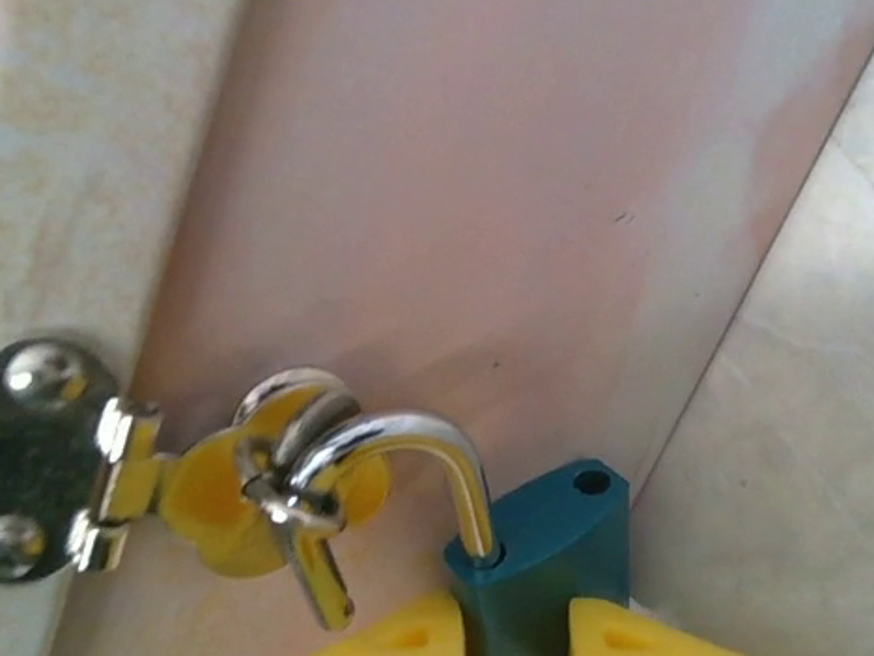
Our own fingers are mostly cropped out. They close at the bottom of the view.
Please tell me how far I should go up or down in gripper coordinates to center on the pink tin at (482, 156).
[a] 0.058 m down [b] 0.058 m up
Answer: [b]
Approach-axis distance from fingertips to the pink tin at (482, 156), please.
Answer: 0.008 m
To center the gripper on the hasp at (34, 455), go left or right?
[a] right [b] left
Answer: [b]
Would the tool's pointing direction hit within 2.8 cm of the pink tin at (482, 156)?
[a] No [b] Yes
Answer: [a]
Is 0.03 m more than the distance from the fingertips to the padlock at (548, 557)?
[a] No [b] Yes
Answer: [b]
